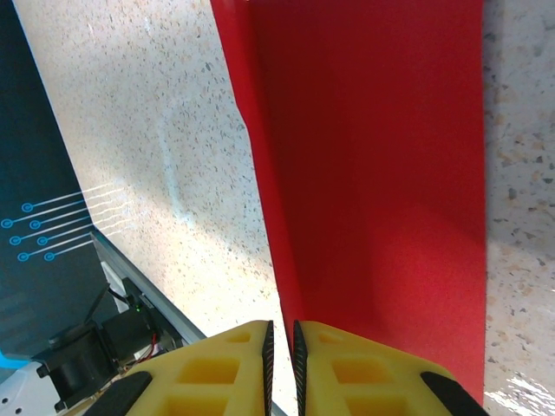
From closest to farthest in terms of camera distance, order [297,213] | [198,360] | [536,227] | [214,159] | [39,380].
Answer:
[198,360], [536,227], [297,213], [214,159], [39,380]

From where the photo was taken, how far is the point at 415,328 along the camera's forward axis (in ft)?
0.442

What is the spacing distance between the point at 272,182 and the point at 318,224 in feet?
0.111

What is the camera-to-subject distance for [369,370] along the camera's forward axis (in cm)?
7.0

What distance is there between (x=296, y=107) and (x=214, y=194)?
0.340 feet

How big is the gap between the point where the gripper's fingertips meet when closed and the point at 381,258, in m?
0.061

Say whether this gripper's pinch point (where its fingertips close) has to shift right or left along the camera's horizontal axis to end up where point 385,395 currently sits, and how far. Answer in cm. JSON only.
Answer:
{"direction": "right", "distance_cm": 1.7}

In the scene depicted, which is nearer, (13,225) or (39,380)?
(39,380)

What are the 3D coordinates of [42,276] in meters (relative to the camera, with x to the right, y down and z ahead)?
(-0.482, 0.132, 0.686)

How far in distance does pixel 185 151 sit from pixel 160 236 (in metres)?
0.143

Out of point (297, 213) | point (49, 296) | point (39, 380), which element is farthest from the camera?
point (49, 296)

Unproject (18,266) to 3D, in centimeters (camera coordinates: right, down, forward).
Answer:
(-50.8, 10.7, 65.5)

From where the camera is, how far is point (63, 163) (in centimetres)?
66.4

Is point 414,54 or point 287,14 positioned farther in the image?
point 287,14

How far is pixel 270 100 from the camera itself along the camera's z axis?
15.5cm

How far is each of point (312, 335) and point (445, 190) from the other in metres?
0.064

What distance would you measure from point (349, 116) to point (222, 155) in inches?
3.87

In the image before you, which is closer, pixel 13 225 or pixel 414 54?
pixel 414 54

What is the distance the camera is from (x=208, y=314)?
323mm

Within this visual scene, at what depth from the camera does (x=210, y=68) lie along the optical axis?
182mm

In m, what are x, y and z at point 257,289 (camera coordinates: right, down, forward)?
(-0.014, 0.052, 0.229)

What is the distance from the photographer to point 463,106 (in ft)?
0.310

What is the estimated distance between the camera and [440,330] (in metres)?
0.126

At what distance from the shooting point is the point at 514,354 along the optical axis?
4.30 inches

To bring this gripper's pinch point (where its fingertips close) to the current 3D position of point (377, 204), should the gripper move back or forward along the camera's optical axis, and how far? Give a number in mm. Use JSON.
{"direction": "forward", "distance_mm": 36}

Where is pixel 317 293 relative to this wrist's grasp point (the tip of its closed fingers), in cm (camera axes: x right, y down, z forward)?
(1.9, 0.8, 8.4)
